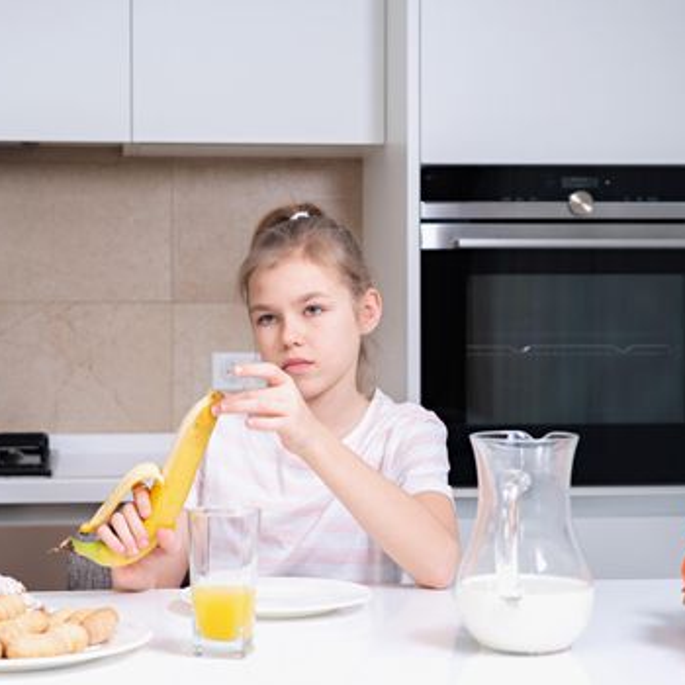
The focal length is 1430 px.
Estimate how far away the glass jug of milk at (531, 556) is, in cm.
122.6
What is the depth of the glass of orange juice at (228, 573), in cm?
121.9
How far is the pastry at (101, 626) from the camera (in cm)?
122.2
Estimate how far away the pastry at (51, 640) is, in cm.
116.7
